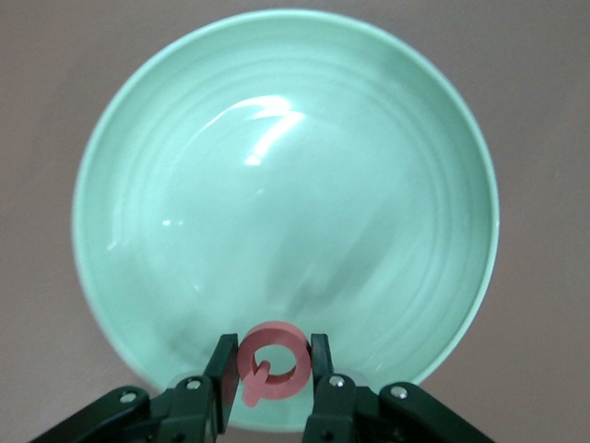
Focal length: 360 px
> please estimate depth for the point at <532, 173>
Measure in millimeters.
195 millimeters
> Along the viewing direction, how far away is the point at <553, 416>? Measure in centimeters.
21.7 centimeters
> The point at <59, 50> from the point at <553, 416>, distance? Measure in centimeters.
34.4 centimeters
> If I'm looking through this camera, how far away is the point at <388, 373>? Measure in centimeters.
18.7 centimeters
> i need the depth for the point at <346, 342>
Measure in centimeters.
19.6 centimeters
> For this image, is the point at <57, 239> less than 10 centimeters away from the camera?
no
